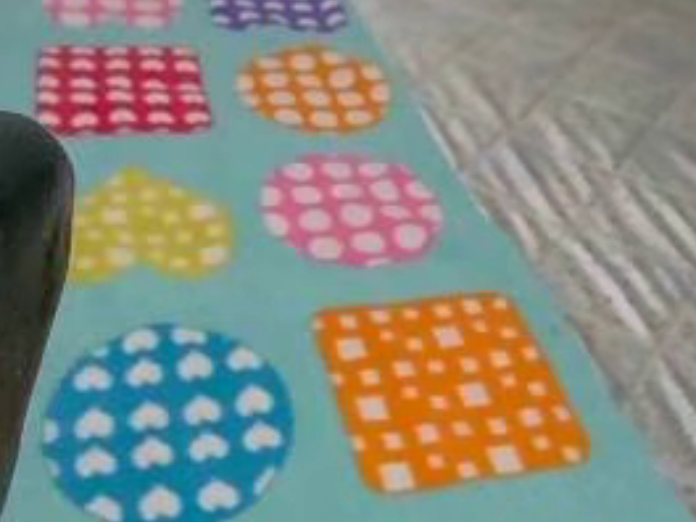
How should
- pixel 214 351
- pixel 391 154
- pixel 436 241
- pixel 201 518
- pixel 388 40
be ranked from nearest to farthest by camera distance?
pixel 201 518 < pixel 214 351 < pixel 436 241 < pixel 391 154 < pixel 388 40

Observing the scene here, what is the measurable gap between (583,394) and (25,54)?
0.52 metres

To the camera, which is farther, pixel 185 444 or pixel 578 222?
pixel 578 222

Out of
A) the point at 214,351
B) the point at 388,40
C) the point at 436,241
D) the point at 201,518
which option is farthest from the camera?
the point at 388,40

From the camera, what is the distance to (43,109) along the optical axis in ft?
2.67

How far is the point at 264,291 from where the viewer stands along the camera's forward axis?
0.69 m

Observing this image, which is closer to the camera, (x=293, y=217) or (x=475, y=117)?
(x=293, y=217)

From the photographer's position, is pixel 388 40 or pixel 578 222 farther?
pixel 388 40

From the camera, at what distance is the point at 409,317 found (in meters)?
0.69

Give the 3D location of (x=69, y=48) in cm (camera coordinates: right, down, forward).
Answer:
(-23.3, -17.8, 89.0)

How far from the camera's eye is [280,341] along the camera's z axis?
659 mm

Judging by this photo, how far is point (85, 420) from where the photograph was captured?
0.59 meters

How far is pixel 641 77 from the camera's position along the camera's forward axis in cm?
100.0

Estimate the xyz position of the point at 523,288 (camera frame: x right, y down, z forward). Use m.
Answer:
(0.117, 0.017, 0.727)

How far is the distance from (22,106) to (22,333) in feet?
2.52

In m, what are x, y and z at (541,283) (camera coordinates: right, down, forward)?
(0.131, 0.014, 0.737)

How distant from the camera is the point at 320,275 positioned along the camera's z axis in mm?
712

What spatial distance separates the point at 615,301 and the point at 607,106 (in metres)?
0.27

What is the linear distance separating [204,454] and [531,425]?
0.19 metres

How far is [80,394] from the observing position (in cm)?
60.8

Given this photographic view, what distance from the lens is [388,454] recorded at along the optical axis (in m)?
0.60

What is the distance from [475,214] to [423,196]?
4.1 cm

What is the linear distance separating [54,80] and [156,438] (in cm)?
37.3
